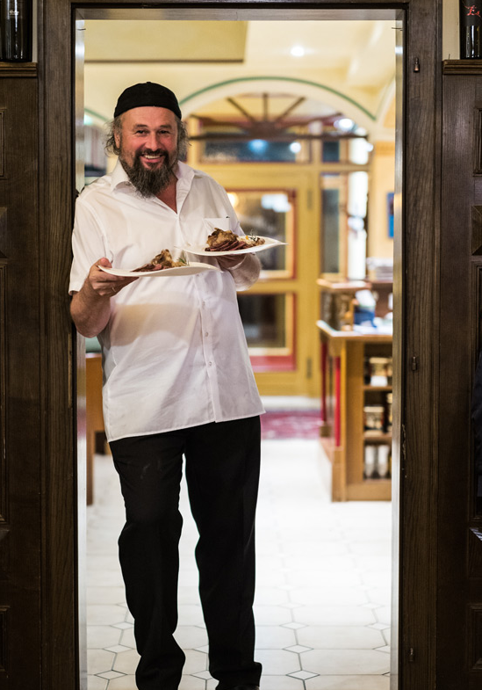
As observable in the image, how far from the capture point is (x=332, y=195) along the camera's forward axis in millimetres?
9856

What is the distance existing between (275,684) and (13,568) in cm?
99

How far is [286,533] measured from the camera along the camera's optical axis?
16.9ft

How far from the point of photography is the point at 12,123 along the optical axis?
2.68 m

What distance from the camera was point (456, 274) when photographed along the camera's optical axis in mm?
2743

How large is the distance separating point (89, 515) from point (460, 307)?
3373 mm

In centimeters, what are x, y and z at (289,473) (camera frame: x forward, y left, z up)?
(670, -35, -93)

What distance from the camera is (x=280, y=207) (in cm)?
993

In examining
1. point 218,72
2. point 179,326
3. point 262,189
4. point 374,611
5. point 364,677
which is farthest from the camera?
point 262,189

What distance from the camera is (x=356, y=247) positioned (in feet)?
32.0

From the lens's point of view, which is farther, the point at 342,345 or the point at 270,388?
the point at 270,388

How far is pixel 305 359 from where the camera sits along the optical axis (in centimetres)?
996

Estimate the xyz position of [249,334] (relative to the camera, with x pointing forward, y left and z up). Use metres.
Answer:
(10.07, -0.10, 0.12)

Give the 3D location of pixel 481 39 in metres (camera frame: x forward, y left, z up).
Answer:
(2.67, -0.70, 0.89)

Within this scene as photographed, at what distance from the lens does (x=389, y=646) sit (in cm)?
353

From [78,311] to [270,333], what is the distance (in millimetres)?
7501

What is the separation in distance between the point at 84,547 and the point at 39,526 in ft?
0.62

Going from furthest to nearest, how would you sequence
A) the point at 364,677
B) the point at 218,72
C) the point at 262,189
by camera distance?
the point at 262,189 > the point at 218,72 > the point at 364,677

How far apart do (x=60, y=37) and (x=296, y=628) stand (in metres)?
2.38

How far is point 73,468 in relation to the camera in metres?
2.79

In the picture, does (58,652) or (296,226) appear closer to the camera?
(58,652)

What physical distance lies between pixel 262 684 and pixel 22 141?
1.92 m

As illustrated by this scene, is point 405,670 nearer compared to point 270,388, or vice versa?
point 405,670
